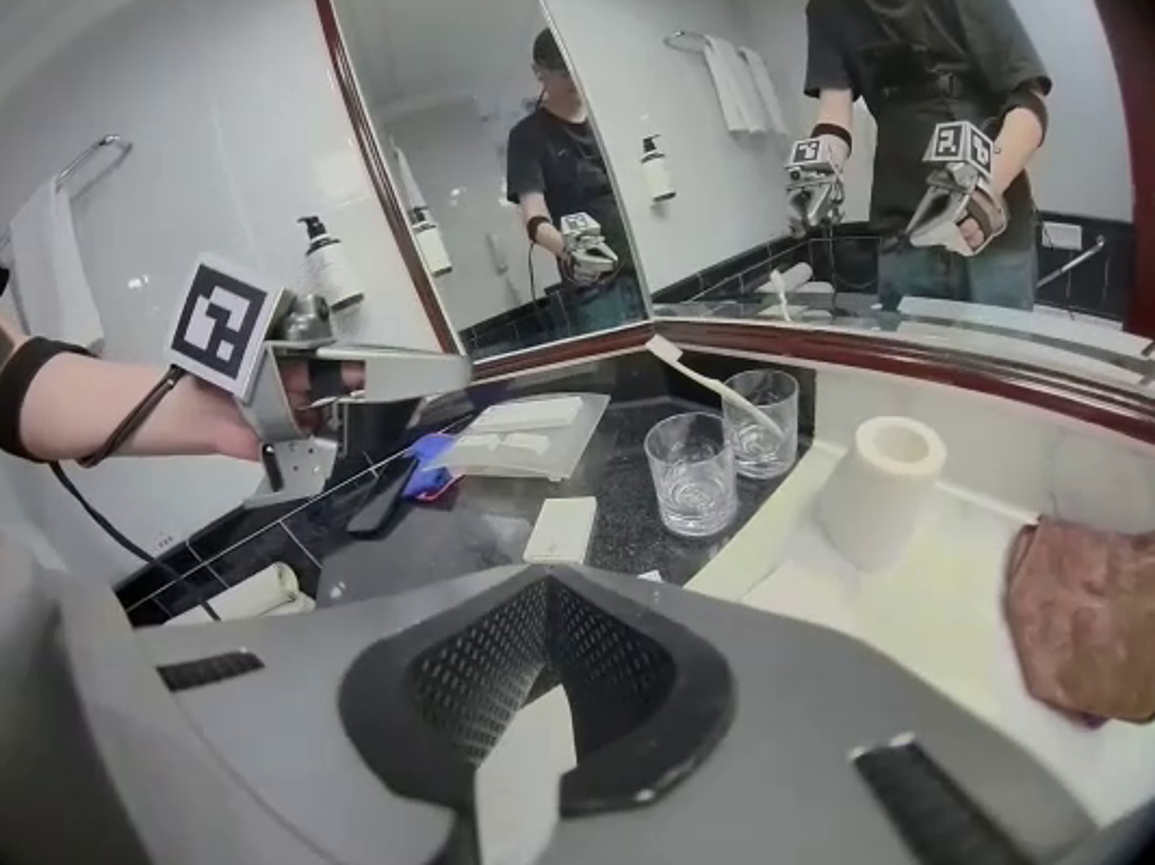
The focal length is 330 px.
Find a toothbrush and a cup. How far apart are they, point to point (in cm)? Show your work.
Toothbrush: pixel (659, 345), depth ≈ 30.3 cm
Cup: pixel (688, 449), depth ≈ 30.5 cm
Offset in the image plane ≈ 10.5 cm
Depth offset = 30.5 - 30.3 = 0.2 cm
Distance = sqrt(offset in the image plane^2 + depth offset^2) = sqrt(10.5^2 + 0.2^2) = 10.5 cm
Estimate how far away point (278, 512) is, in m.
0.522
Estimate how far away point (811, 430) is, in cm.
31.4
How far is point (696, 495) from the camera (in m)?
0.259
